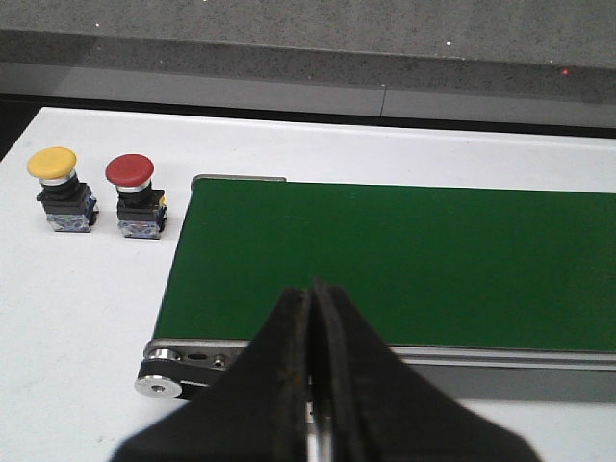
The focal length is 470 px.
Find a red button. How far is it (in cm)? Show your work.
Location: (129, 170)
Opposite edges: (106, 170), (153, 170)
Apparent size = 153 − 106 = 47 px
Actual size ≈ 3.8 cm
Depth = focal length × actual size ÷ apparent size = 470 × 3.8 ÷ 47 = 38.0 cm
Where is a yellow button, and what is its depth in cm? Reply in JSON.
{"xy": [52, 163], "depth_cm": 39.9}
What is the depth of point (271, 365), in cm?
8.0
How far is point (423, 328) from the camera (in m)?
0.309
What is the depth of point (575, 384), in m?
0.357
